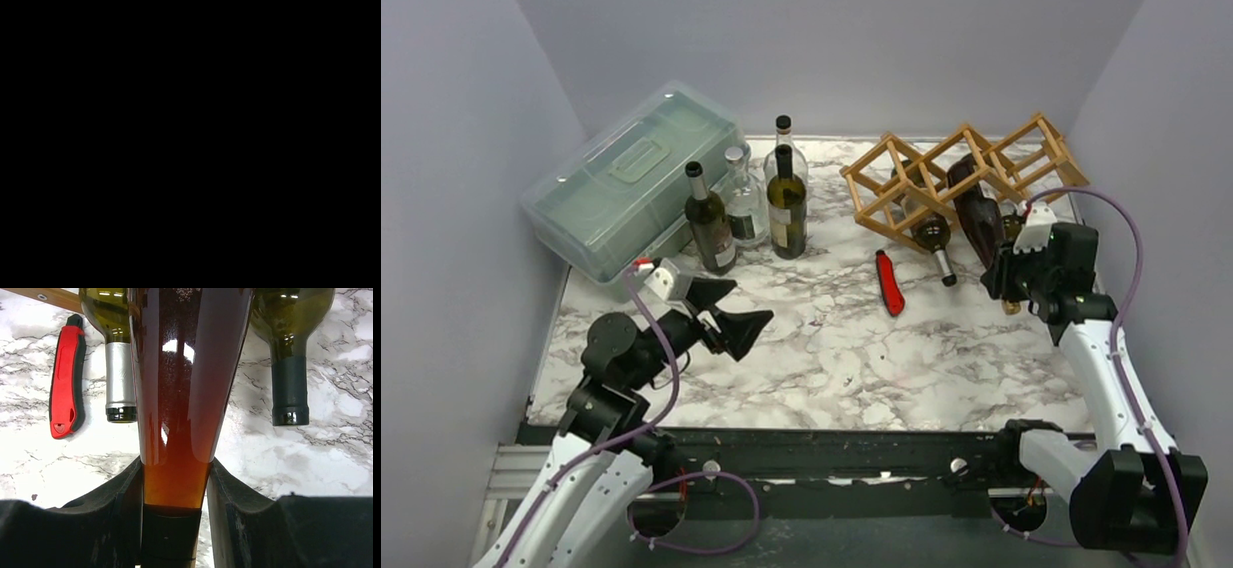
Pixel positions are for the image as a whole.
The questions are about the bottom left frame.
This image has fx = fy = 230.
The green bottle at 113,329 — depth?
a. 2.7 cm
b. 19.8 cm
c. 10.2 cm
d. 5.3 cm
b.

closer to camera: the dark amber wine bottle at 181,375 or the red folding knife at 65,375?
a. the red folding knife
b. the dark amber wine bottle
b.

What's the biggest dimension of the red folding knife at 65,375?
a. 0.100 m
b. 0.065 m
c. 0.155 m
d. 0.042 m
c.

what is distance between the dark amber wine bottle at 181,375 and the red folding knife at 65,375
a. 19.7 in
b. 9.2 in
b.

